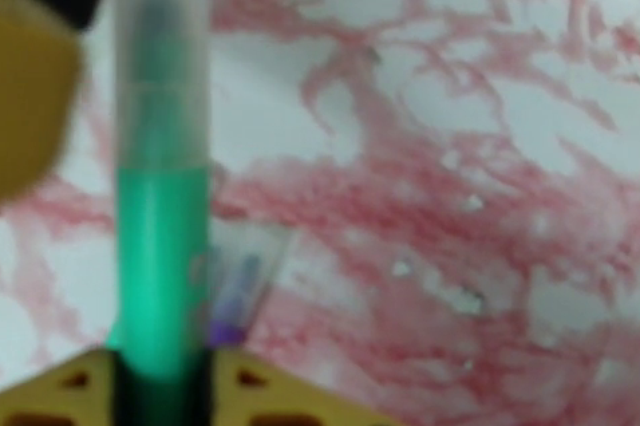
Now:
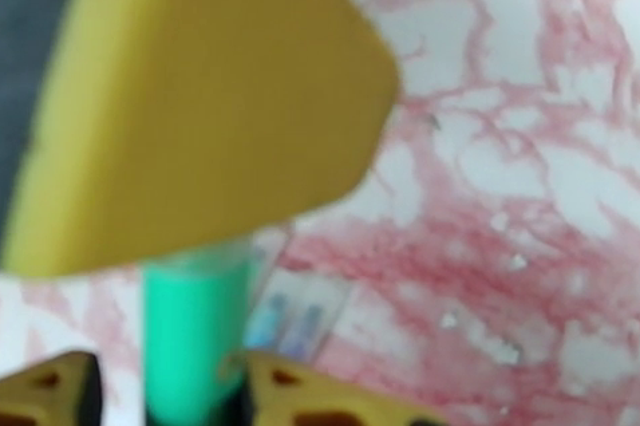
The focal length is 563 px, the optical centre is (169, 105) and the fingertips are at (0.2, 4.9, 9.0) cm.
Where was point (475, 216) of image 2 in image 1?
[424, 154]
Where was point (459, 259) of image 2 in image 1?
[408, 200]
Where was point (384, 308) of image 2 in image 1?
[328, 256]
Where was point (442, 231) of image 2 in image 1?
[387, 170]
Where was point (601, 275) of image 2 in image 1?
[567, 216]
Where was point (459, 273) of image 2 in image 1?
[409, 216]
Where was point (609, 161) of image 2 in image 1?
[569, 94]
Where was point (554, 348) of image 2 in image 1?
[520, 296]
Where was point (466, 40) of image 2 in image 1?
out of view
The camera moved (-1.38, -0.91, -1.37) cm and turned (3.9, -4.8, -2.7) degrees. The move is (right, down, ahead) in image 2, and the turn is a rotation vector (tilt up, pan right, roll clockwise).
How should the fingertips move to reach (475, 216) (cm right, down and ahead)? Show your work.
Same point in image 1: (424, 154)
Lens distortion: small
With the camera's turn undone = (424, 154) rotated by (-3.9, 4.8, 2.7) degrees = (482, 210)
Shift in x = 482 - 475 = 7 px, too small to triangulate
Depth ≈ 19.9 cm
Right of the camera ≈ 12.5 cm
Down from the camera ≈ 4.6 cm
Offset = (right, down, depth) - fingertips = (12.5, 4.6, 19.9) - (0.2, 4.9, 9.0) = (12.3, -0.3, 10.9) cm
Would the fingertips close on that exact spot? no
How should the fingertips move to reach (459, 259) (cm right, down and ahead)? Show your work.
Same point in image 1: (408, 200)
Lens distortion: small
With the camera's turn undone = (408, 200) rotated by (-3.9, 4.8, 2.7) degrees = (464, 258)
Shift in x = 464 - 459 = 5 px, too small to triangulate
Depth ≈ 19.3 cm
Right of the camera ≈ 11.6 cm
Down from the camera ≈ 6.1 cm
Offset = (right, down, depth) - fingertips = (11.6, 6.1, 19.3) - (0.2, 4.9, 9.0) = (11.4, 1.2, 10.3) cm
Would the fingertips close on that exact spot? no
